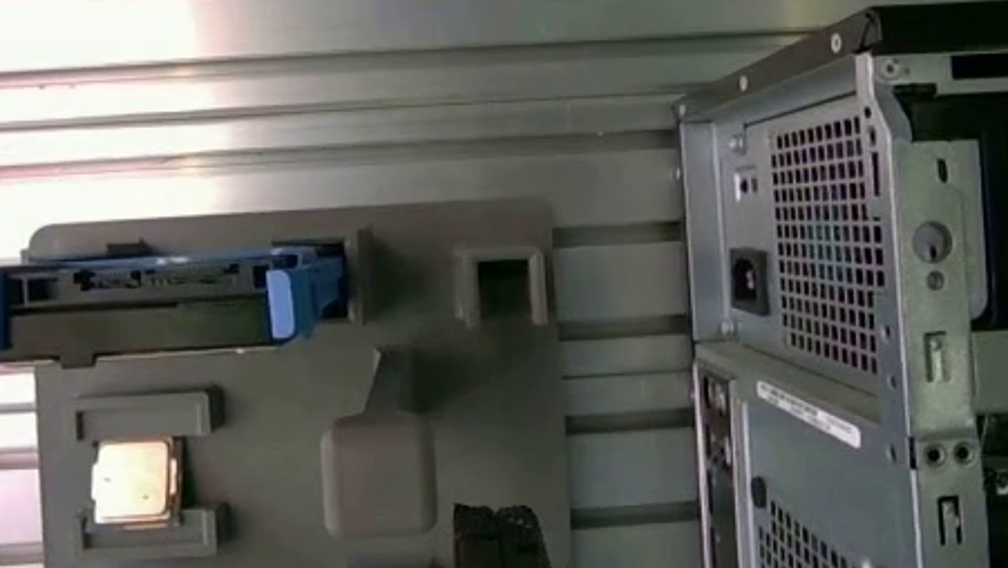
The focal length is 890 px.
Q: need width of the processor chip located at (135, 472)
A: In reality, the processor chip located at (135, 472) is 3.4 centimetres wide.
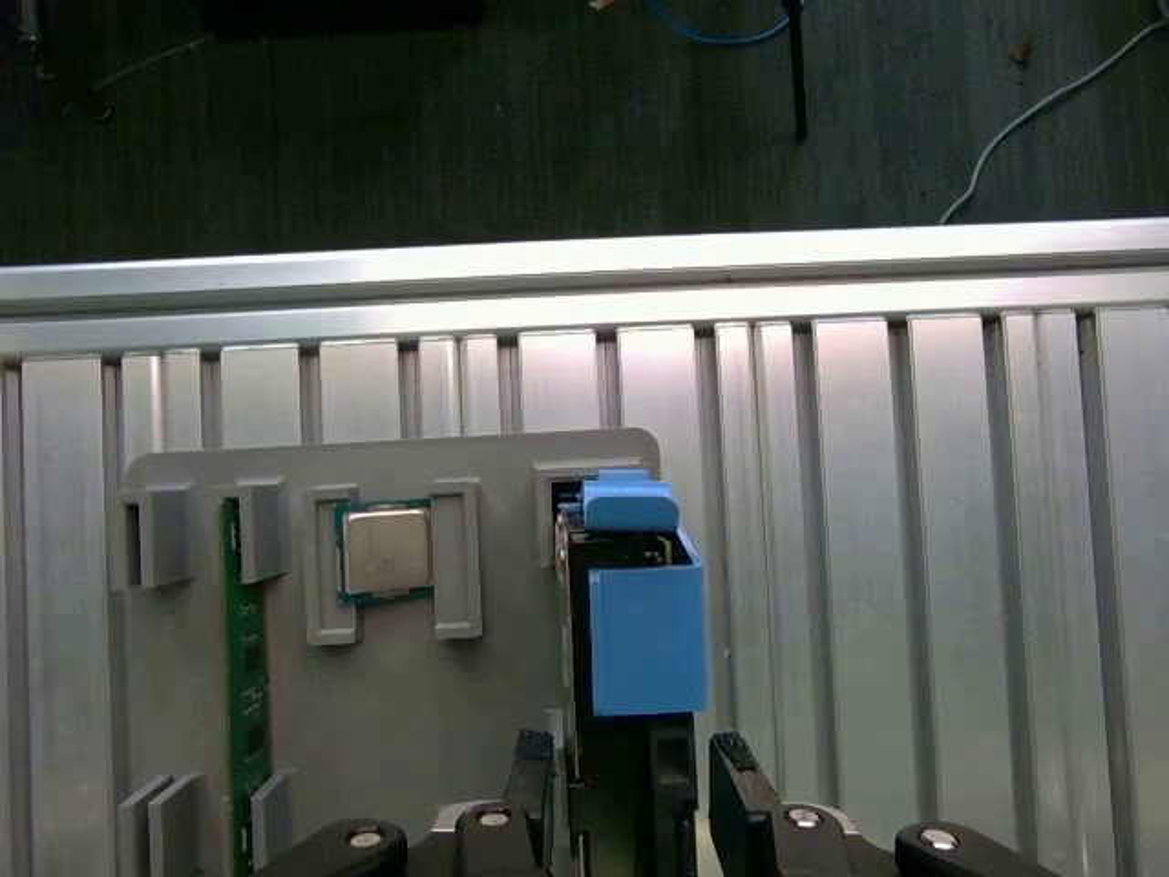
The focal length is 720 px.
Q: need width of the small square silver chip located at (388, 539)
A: In reality, the small square silver chip located at (388, 539) is 3.0 centimetres wide.
